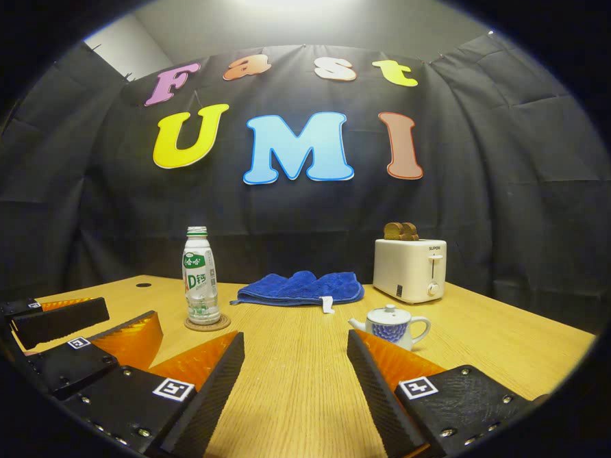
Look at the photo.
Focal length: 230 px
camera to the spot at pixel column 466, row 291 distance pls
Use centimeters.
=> 45.7
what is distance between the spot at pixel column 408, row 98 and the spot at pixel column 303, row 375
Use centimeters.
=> 104.9
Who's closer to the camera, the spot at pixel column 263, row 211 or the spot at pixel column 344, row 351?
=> spot at pixel column 344, row 351
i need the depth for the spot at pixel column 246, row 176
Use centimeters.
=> 68.1
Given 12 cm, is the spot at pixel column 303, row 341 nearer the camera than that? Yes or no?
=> no
